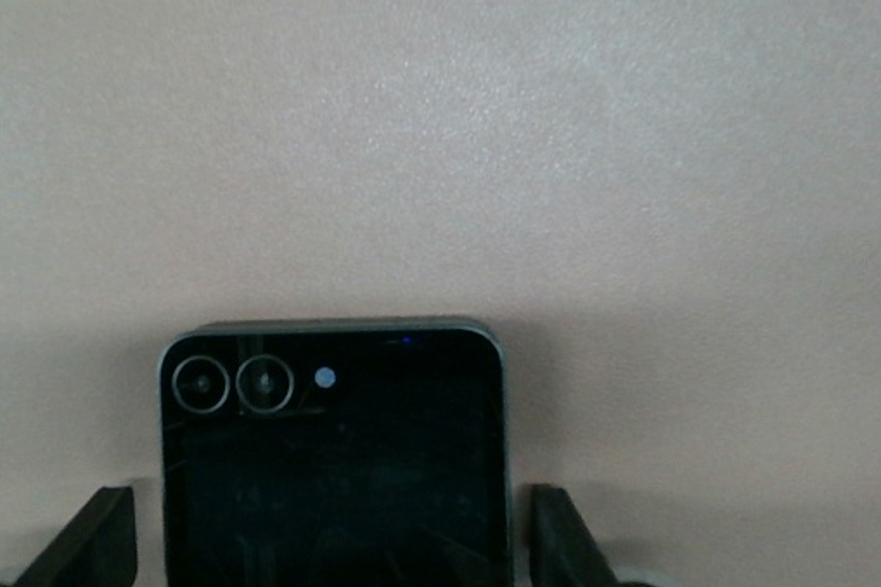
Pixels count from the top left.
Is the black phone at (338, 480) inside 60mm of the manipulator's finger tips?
Yes.
